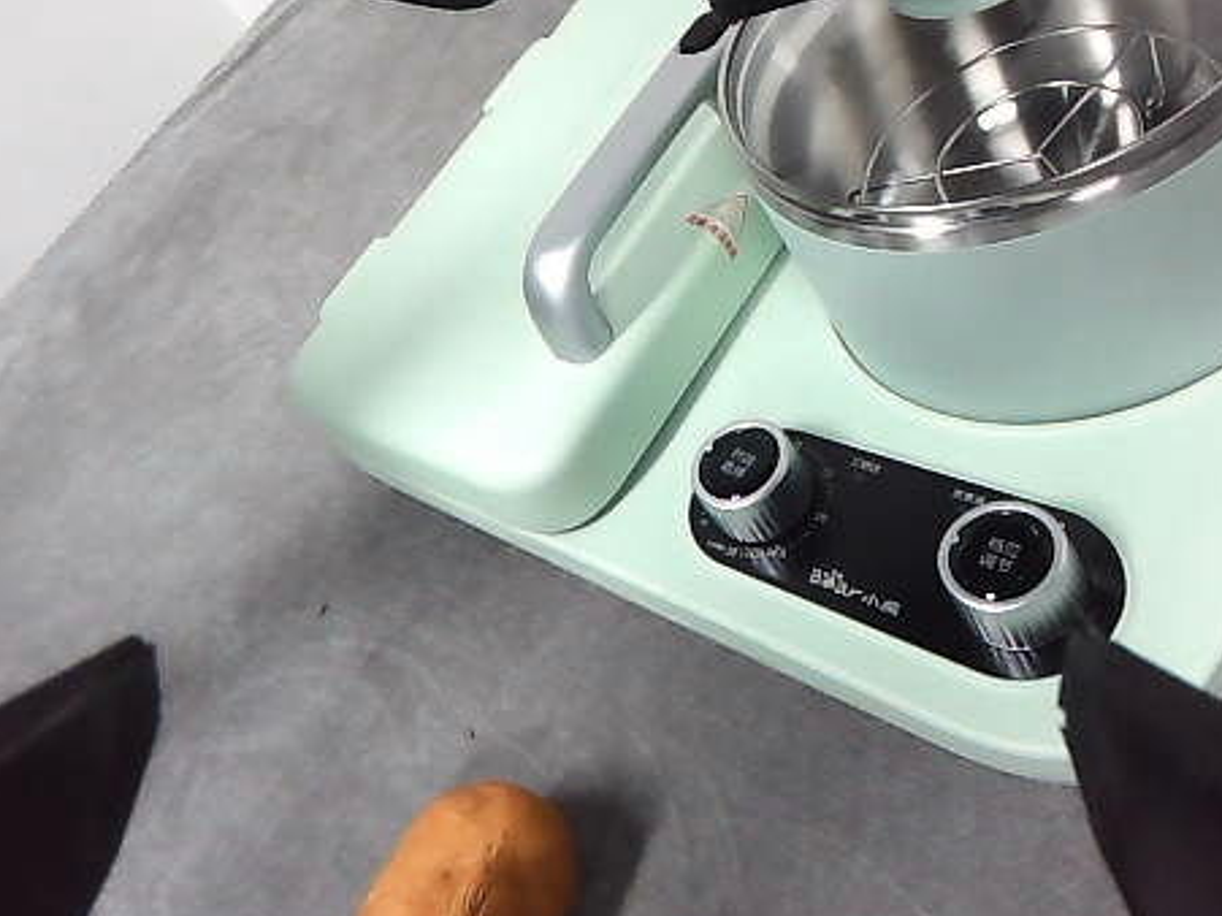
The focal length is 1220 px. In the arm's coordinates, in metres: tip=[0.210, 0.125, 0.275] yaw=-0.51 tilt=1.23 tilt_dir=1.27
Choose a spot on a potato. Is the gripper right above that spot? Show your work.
Potato: pixel (464, 909)
Where the gripper would land: below the picture
Offset right in the picture: about -0.155 m
Offset up in the picture: about 0.079 m
Picture right, in the arm's axes = (cos(yaw), sin(yaw)) = (cos(-0.51), sin(-0.51)) = (0.873, -0.488)
Picture up, in the arm's axes = (-sin(yaw), cos(yaw)) = (0.488, 0.873)
Move = offset right * picture right + offset up * picture up = -0.155 * (0.873, -0.488) + 0.079 * (0.488, 0.873) = (-0.097, 0.145) m
Goal = tip + move = (0.210, 0.125) + (-0.097, 0.145) = (0.113, 0.270) m
Length of the move = sqrt((-0.097)^2 + 0.145^2) = 0.174 m
Lined up (within 0.02 m)? 0.174 >= 0.02, so no
